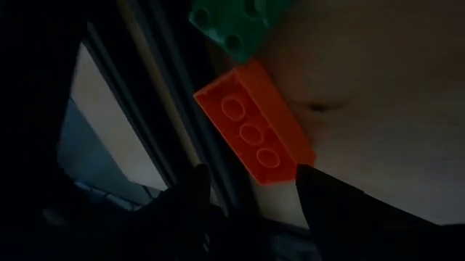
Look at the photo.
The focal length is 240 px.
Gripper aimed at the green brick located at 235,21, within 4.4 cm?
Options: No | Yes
No
